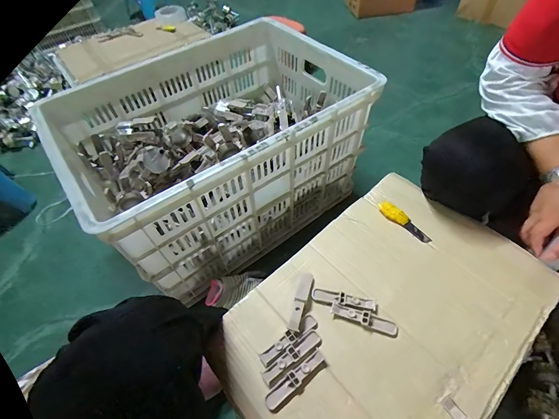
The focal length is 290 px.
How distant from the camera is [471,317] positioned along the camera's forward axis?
0.456 metres

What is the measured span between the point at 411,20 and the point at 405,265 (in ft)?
6.282

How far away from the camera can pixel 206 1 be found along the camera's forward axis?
1722 mm

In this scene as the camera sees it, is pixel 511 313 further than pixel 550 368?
No

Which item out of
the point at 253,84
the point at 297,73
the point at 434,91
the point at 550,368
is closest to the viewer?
the point at 550,368

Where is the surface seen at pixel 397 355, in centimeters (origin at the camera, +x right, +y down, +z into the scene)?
(17.2, 21.3, 42.1)

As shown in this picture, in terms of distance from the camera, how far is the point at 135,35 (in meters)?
1.027

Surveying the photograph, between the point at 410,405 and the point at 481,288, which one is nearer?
the point at 410,405

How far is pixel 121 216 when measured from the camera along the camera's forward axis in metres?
0.445

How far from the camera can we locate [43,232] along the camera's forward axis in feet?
2.804

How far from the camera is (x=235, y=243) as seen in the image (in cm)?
73.3

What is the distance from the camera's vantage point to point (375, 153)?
47.16 inches

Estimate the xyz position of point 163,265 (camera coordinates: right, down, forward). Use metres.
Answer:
(-0.243, 0.118, 0.603)

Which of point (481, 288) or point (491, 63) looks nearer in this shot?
point (481, 288)

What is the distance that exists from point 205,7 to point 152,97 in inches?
52.45

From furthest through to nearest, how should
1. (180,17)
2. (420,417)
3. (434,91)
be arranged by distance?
1. (434,91)
2. (180,17)
3. (420,417)

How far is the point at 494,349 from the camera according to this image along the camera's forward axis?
422mm

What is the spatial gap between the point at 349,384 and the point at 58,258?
832 millimetres

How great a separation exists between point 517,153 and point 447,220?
6.91 inches

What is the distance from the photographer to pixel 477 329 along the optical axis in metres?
0.443

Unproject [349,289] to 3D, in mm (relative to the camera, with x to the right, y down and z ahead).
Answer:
(120, 137, 493)

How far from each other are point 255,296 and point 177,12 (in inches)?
51.38

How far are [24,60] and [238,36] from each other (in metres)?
0.949
